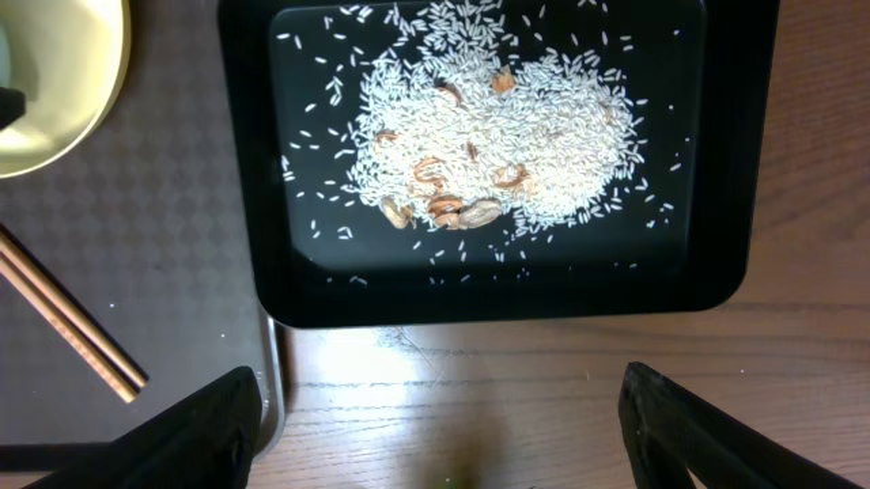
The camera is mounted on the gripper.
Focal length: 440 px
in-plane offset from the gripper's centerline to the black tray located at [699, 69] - 6.1 inches right; 2.2 inches up
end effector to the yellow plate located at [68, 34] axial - 7.8 inches
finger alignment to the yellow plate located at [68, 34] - 8.1 inches left; 3.0 inches up
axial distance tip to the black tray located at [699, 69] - 7.9 inches
